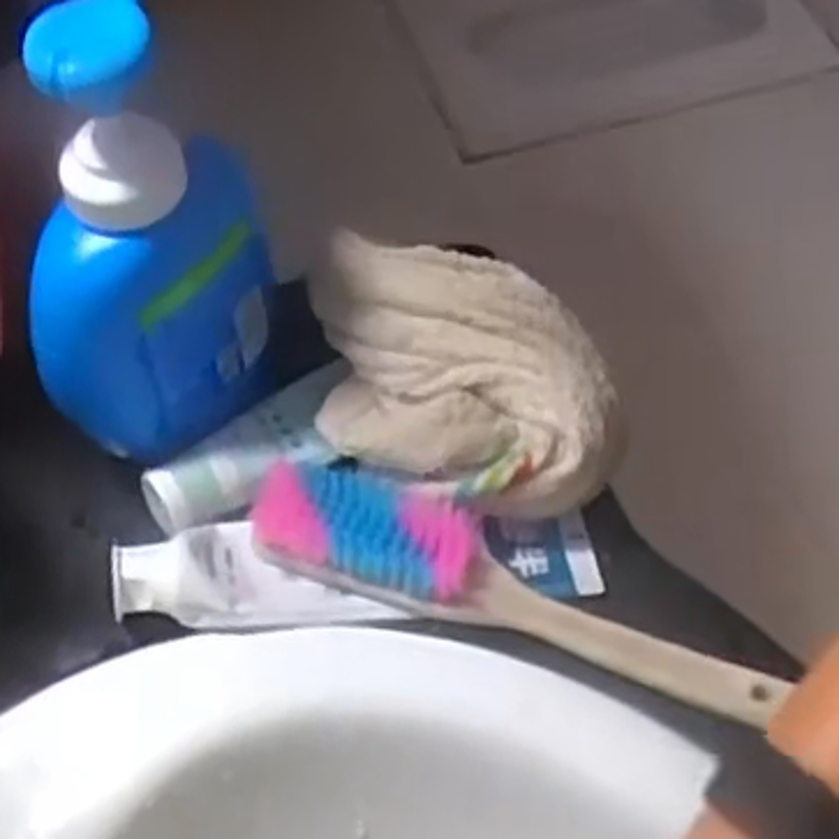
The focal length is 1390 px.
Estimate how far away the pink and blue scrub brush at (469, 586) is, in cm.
55.4
